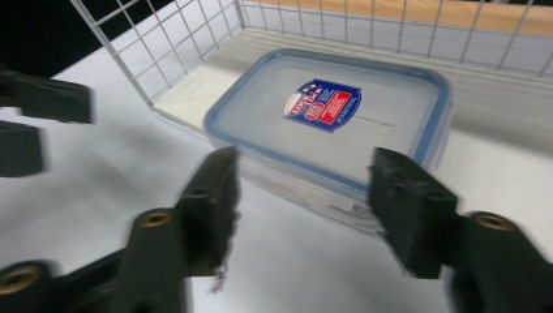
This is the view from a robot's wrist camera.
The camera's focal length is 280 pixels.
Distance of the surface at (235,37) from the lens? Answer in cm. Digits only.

33.4

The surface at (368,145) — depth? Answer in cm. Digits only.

13.7

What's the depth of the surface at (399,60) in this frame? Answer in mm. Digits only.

247

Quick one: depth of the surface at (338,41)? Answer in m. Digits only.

0.284

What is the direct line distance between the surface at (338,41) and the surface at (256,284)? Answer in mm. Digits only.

236

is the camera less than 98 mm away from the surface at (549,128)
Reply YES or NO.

NO.

